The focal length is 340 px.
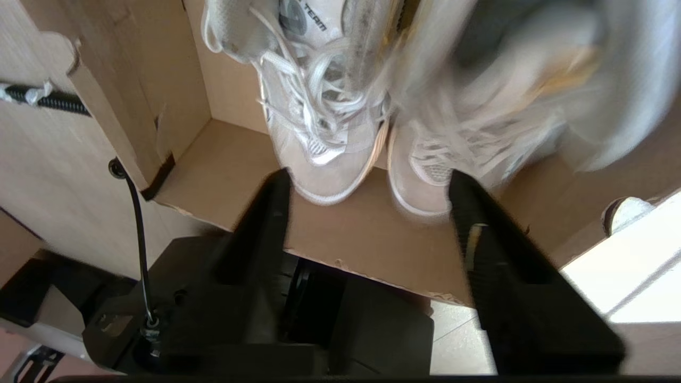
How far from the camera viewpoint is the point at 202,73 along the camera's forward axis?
33.1 cm

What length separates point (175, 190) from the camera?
1.050 ft

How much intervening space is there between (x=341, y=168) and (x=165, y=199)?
16.6 cm

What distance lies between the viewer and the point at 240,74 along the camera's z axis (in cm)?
31.7

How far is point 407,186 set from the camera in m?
0.288

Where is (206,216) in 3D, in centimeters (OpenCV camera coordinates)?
(-12.1, 2.1, 30.5)

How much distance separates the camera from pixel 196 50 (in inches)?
12.37

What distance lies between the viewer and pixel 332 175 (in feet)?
0.961

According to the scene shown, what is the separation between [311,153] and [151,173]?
148mm

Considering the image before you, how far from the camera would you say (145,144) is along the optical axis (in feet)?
0.957

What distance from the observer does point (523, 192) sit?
261mm

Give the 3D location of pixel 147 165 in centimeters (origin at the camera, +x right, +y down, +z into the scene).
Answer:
(-17.0, -2.4, 30.0)

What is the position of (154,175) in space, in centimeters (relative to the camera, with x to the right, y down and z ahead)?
(-17.1, -1.6, 31.2)

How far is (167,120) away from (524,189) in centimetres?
30.4

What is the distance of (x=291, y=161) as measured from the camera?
0.301 m
